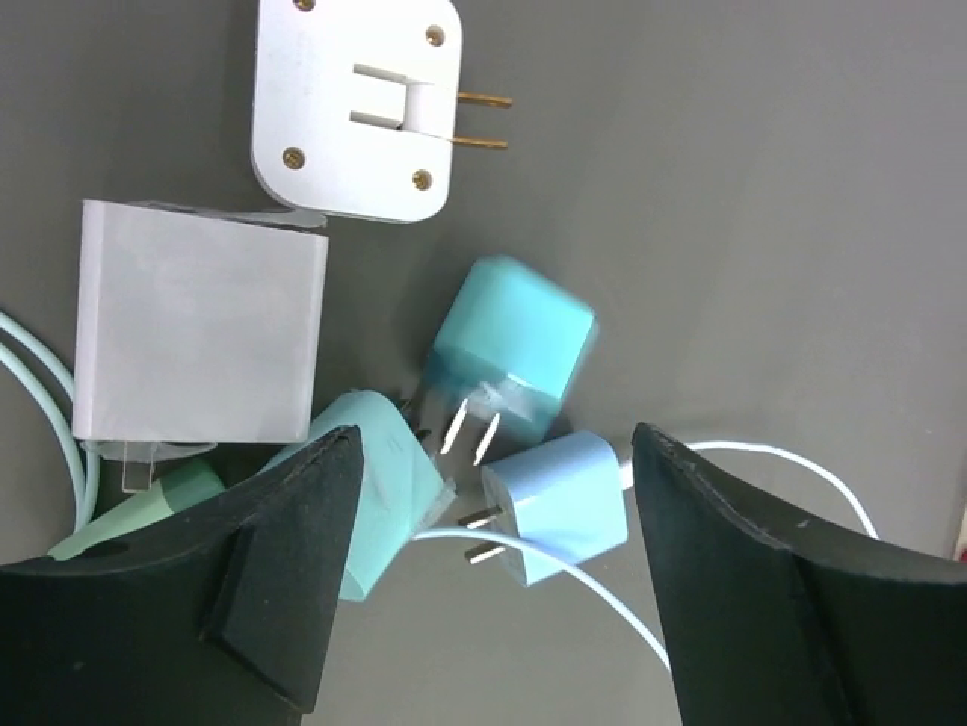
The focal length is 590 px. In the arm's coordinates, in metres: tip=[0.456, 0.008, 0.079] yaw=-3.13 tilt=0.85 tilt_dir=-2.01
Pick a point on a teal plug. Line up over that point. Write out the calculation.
Teal plug: pixel (515, 339)
Where the gripper would land: (423, 402)
Error right in the image ≈ 0.020 m
Error up in the image ≈ 0.022 m
Image right, in the arm's axes = (cos(yaw), sin(yaw)) = (cos(-3.13), sin(-3.13)) = (-1.000, -0.012)
Image up, in the arm's axes = (-sin(yaw), cos(yaw)) = (0.012, -1.000)
Move = error right · image right + error up · image up = 0.020 · (-1.000, -0.012) + 0.022 · (0.012, -1.000) = (-0.020, -0.022) m
New position = tip + move = (0.456, 0.008) + (-0.020, -0.022) = (0.436, -0.014) m
Distance to move = √((-0.020)² + (-0.022)²) = 0.030 m
Lined up to begin with (within 0.02 m)? 0.030 ≥ 0.02, so no
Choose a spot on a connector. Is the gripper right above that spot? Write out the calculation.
Connector: pixel (357, 76)
Where the gripper would land: (423, 402)
Error right in the image ≈ -0.025 m
Error up in the image ≈ 0.095 m
Image right, in the arm's axes = (cos(yaw), sin(yaw)) = (cos(-3.13), sin(-3.13)) = (-1.000, -0.012)
Image up, in the arm's axes = (-sin(yaw), cos(yaw)) = (0.012, -1.000)
Move = error right · image right + error up · image up = -0.025 · (-1.000, -0.012) + 0.095 · (0.012, -1.000) = (0.026, -0.095) m
New position = tip + move = (0.456, 0.008) + (0.026, -0.095) = (0.482, -0.087) m
Distance to move = √(0.026² + (-0.095)²) = 0.098 m
Lined up (within 0.02 m)? 0.098 ≥ 0.02, so no
